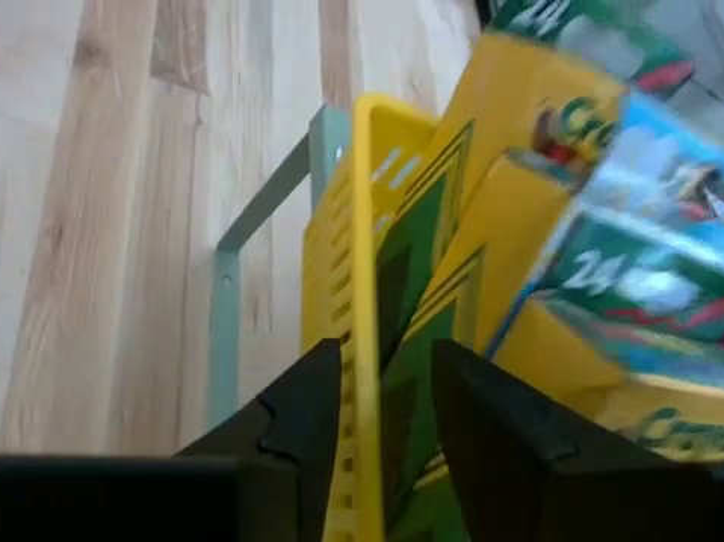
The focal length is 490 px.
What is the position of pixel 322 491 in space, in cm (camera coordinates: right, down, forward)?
(-0.6, 3.4, 7.6)

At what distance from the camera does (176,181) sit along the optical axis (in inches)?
11.71

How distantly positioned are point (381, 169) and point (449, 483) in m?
0.092

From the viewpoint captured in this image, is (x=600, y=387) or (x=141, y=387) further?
(x=141, y=387)

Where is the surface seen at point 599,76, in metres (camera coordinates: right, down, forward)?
(0.049, -0.040, 0.103)

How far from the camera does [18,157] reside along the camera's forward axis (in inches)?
9.86

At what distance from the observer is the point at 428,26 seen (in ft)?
1.734

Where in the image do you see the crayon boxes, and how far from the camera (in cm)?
(582, 272), 9.8 cm

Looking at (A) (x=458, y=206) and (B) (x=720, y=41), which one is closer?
(A) (x=458, y=206)

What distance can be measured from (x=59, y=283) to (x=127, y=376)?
59 millimetres

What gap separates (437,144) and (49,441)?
213mm

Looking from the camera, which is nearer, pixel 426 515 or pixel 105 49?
pixel 426 515

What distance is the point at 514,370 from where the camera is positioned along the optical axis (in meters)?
0.097

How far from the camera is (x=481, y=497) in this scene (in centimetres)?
7.9

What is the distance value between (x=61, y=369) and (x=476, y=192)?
0.215 meters

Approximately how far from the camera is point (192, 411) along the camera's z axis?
256mm

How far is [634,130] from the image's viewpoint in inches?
3.86

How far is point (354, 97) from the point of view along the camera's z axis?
0.419m
